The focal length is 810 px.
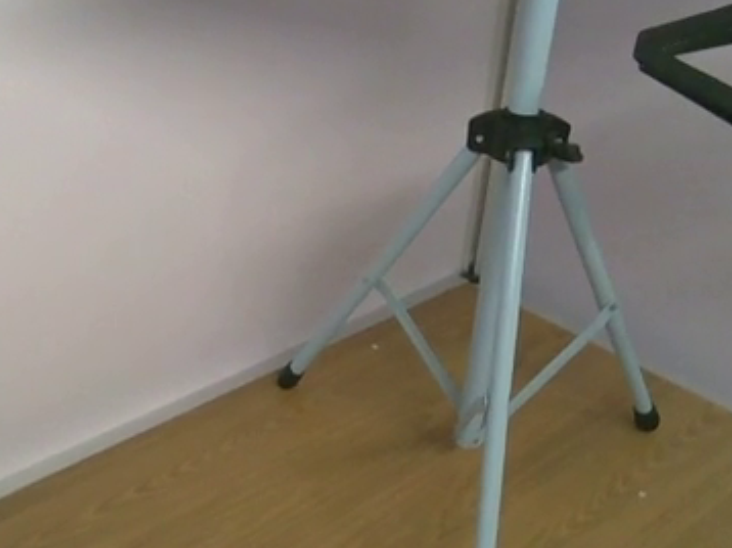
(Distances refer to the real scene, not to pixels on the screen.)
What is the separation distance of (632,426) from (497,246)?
27.6 cm

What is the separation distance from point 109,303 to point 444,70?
40.8 centimetres

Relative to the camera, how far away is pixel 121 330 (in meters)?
0.65

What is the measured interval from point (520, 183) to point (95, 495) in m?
0.39

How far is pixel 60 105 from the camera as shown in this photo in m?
0.54

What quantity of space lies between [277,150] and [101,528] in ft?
1.14

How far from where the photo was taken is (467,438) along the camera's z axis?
2.195ft

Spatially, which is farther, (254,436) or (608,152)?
(608,152)

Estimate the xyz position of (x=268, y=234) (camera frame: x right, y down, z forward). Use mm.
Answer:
(-90, -36, 735)

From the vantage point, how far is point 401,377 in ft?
2.51

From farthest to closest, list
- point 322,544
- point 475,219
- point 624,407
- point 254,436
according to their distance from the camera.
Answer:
point 475,219
point 624,407
point 254,436
point 322,544

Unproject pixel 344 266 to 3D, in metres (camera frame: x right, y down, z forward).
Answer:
(-0.024, -0.006, 0.827)

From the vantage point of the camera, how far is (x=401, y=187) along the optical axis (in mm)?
848

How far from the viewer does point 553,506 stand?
632mm

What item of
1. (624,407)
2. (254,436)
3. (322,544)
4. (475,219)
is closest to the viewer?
(322,544)

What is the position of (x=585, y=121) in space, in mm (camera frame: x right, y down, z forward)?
(214, -148, 845)

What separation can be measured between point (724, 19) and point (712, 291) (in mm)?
416

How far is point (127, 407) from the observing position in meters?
0.69

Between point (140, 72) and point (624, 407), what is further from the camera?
point (624, 407)

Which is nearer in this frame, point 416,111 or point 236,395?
point 236,395

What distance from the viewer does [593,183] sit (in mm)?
858

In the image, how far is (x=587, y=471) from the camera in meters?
0.67

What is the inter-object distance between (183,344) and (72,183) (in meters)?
0.20
